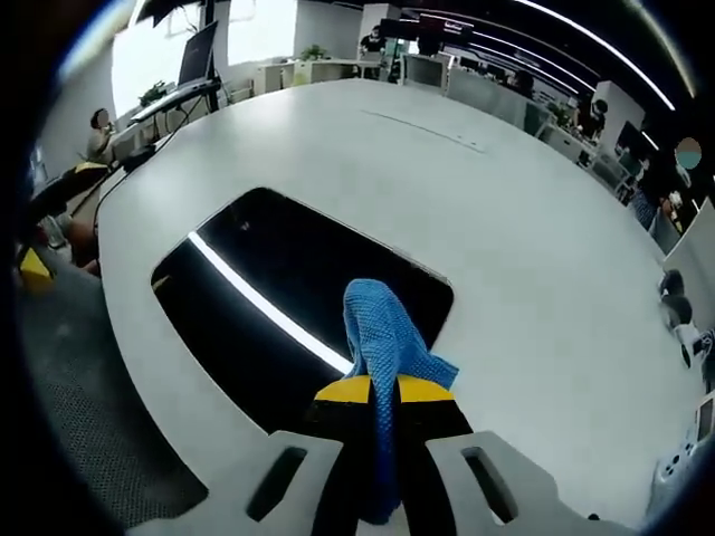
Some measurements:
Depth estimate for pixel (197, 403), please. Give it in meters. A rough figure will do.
Roughly 0.10 m.

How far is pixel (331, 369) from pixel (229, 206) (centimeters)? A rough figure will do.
Roughly 19 cm.

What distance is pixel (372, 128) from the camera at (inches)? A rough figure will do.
Roughly 15 in.

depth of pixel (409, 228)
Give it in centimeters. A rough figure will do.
Roughly 21 cm.

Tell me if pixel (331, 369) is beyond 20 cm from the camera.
No.

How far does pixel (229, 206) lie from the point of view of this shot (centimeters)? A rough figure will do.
Roughly 21 cm.

